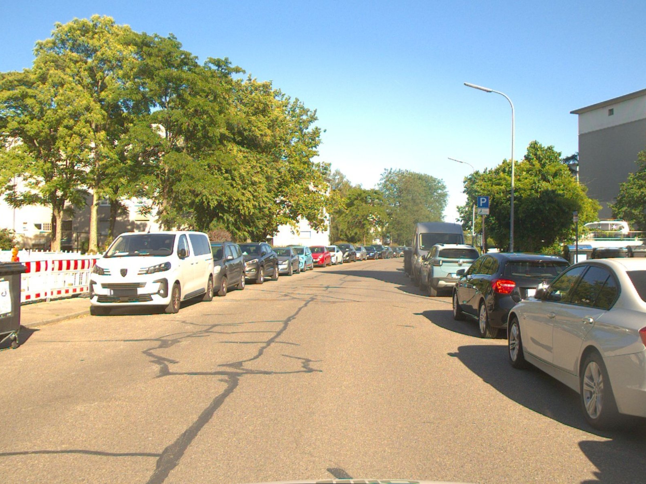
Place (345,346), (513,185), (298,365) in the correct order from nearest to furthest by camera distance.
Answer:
(298,365) → (345,346) → (513,185)

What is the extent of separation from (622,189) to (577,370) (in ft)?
196

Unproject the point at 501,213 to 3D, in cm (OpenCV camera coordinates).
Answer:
(914, -141, 3322)

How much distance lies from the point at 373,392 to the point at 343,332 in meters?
4.66

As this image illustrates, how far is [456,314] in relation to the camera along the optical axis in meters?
14.2

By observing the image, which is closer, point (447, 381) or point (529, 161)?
point (447, 381)

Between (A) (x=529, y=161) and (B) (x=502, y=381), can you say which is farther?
(A) (x=529, y=161)

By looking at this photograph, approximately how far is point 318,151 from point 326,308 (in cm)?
5851

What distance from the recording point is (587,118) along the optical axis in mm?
73535

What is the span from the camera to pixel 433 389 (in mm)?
6905

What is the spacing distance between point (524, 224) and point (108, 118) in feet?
87.5

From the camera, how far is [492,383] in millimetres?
7366

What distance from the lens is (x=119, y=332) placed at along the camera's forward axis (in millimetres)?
11736

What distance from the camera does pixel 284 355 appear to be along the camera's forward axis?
893 centimetres

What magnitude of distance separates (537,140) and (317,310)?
23.6 meters

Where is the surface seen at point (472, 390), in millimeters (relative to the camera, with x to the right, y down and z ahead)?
(1605, 1513, 6951)

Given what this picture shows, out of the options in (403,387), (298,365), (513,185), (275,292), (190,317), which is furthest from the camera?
(513,185)

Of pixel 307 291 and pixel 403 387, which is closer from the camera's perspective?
pixel 403 387

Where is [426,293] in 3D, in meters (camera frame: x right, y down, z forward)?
(3.34, 1.56, 20.86)

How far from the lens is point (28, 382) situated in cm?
743

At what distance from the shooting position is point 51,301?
53.4 ft

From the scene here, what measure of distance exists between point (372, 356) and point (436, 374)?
1276 mm

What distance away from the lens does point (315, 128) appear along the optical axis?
67.7 meters
